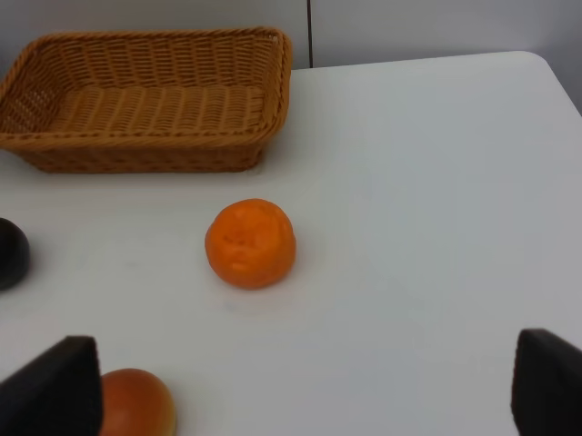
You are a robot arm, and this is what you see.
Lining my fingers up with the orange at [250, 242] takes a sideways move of 3.3 cm to the left.
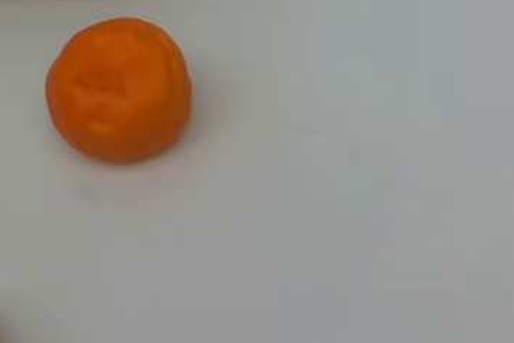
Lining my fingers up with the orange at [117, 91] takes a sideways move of 3.4 cm to the left.
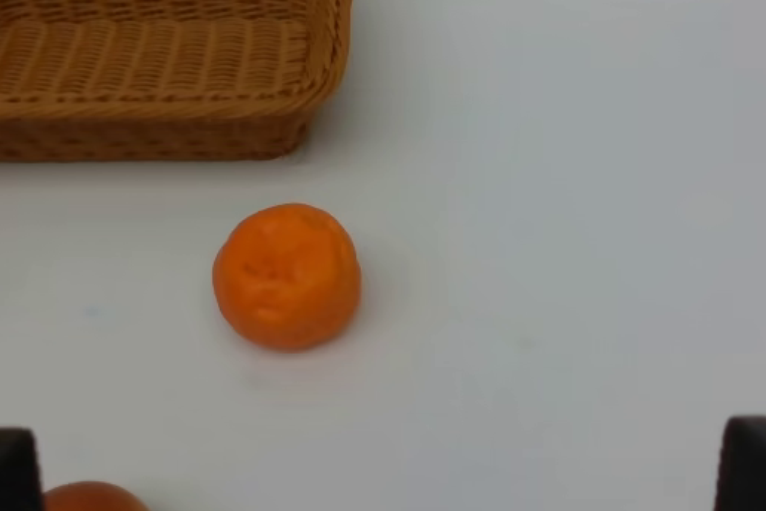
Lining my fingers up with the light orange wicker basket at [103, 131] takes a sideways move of 14.6 cm to the left.
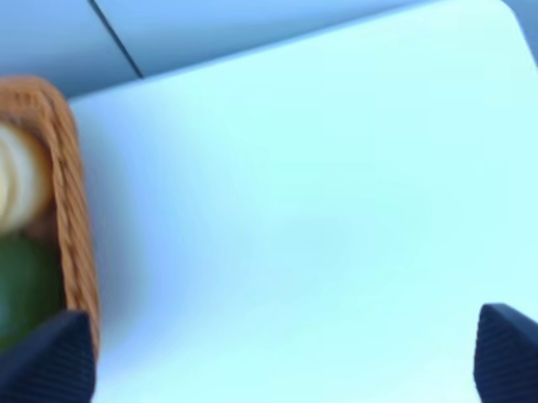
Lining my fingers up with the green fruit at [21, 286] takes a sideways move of 13.9 cm to the left.
